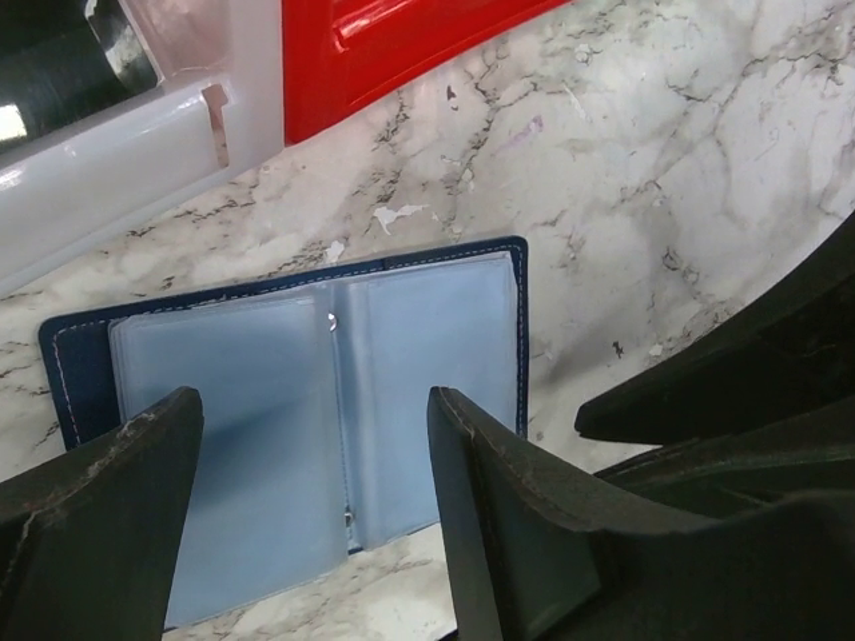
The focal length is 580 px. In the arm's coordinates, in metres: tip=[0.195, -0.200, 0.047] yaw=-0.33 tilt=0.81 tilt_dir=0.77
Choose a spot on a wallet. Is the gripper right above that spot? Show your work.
Wallet: at (313, 353)
Where the gripper would land: (279, 376)
Gap right in the image ≈ 0.010 m
Gap up in the image ≈ 0.007 m
Image right, in the arm's axes = (cos(yaw), sin(yaw)) = (cos(-0.33), sin(-0.33)) = (0.946, -0.324)
Image up, in the arm's axes = (-sin(yaw), cos(yaw)) = (0.324, 0.946)
Move = gap right * image right + gap up * image up = 0.010 * (0.946, -0.324) + 0.007 * (0.324, 0.946) = (0.012, 0.003) m
Target = tip + move = (0.195, -0.200) + (0.012, 0.003) = (0.207, -0.197) m
Distance to move = sqrt(0.012^2 + 0.003^2) = 0.012 m
Lined up (within 0.02 m)? 0.012 < 0.02, so yes
